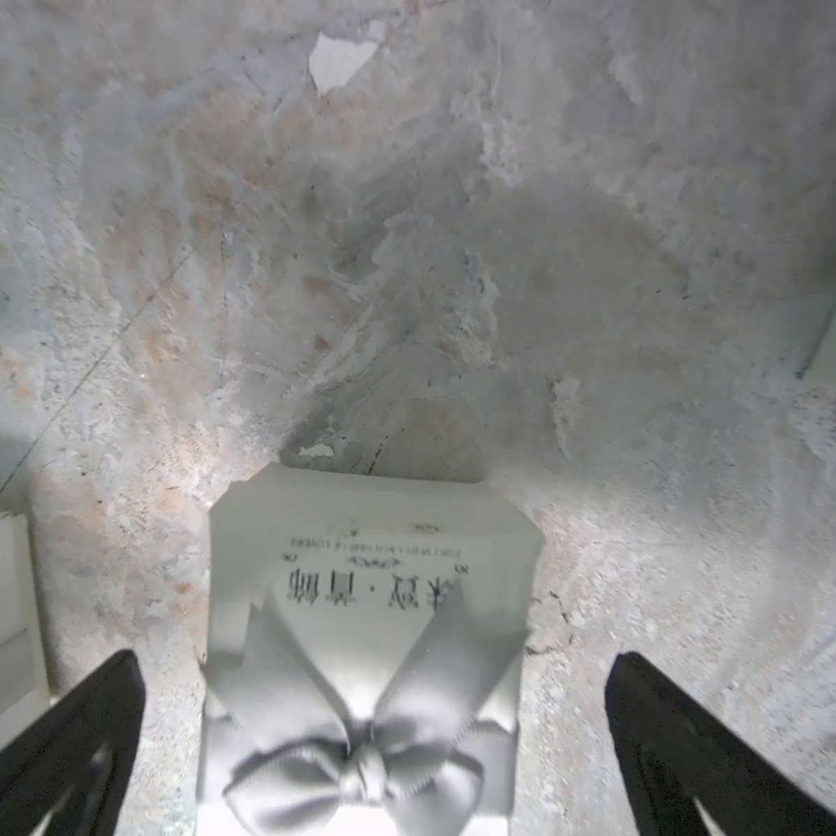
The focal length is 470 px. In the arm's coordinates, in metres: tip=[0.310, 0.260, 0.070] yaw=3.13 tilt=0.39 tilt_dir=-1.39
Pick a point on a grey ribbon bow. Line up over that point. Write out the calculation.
Grey ribbon bow: pixel (406, 761)
Going straight down, the gripper lands at: (374, 663)
Error right in the image ≈ 0.007 m
Error up in the image ≈ -0.019 m
Image right, in the arm's axes = (cos(yaw), sin(yaw)) = (cos(3.13), sin(3.13)) = (-1.000, 0.012)
Image up, in the arm's axes = (-sin(yaw), cos(yaw)) = (-0.012, -1.000)
Move = error right × image right + error up × image up = 0.007 × (-1.000, 0.012) + (-0.019) × (-0.012, -1.000) = (-0.007, 0.019) m
Goal = tip + move = (0.310, 0.260) + (-0.007, 0.019) = (0.303, 0.279) m
Length of the move = √((-0.007)² + 0.019²) = 0.02025 m
Lined up already (within 0.02 m)? 0.02025 ≥ 0.02, so no
